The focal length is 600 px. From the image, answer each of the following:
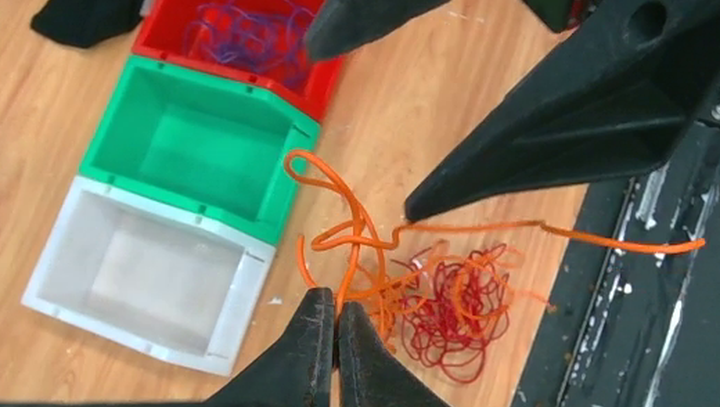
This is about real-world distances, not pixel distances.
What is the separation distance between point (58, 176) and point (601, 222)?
53.4 cm

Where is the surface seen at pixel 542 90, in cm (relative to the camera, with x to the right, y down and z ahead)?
(4.5, -2.8, 15.2)

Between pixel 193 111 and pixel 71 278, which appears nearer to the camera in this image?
pixel 71 278

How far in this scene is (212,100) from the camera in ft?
1.83

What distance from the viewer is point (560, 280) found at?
537 millimetres

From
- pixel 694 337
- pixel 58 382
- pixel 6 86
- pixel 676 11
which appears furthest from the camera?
pixel 6 86

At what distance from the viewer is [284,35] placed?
61.6cm

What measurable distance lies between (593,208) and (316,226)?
0.834ft

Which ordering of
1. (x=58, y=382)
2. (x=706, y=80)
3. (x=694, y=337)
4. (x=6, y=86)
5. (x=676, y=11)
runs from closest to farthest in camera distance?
1. (x=676, y=11)
2. (x=706, y=80)
3. (x=694, y=337)
4. (x=58, y=382)
5. (x=6, y=86)

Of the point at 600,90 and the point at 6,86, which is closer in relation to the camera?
the point at 600,90

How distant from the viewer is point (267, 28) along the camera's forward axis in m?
0.62

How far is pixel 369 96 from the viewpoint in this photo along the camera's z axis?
0.60 m

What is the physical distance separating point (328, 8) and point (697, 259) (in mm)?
452

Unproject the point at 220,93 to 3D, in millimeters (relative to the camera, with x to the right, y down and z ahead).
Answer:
(-125, -98, 535)

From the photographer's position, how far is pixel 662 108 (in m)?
0.17

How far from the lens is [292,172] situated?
50.5 centimetres

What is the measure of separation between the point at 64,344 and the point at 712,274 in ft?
1.94

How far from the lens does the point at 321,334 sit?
0.11 meters

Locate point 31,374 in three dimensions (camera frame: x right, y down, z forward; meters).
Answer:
(-0.317, 0.164, 0.553)

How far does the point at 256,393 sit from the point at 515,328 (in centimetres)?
47.3

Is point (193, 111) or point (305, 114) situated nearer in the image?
point (305, 114)

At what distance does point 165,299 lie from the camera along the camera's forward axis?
55.8 cm

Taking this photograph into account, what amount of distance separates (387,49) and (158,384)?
391 mm
